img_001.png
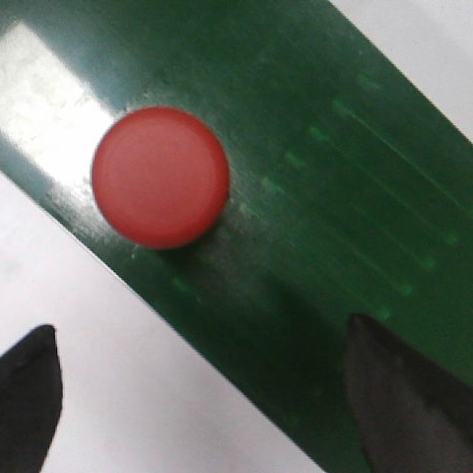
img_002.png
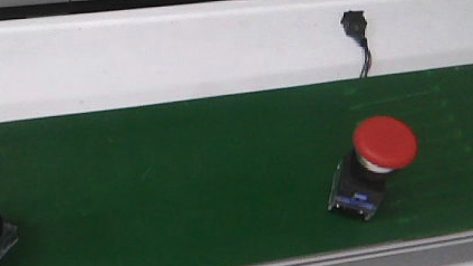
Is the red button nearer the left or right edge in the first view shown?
Left.
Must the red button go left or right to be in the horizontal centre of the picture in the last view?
Left.
